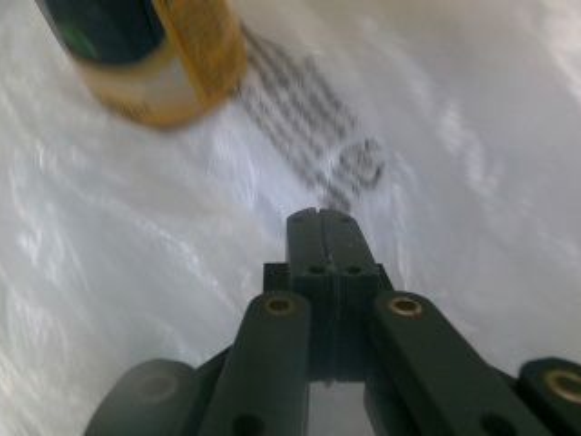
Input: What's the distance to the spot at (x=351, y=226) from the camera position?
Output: about 9.6 centimetres
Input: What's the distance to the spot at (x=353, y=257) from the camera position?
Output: about 8.4 centimetres
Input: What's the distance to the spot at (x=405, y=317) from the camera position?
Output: about 6.8 centimetres
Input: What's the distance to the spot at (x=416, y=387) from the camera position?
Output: about 5.5 centimetres
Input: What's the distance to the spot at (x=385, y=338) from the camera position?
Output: about 6.6 centimetres
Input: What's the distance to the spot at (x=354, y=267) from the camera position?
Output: about 8.1 centimetres
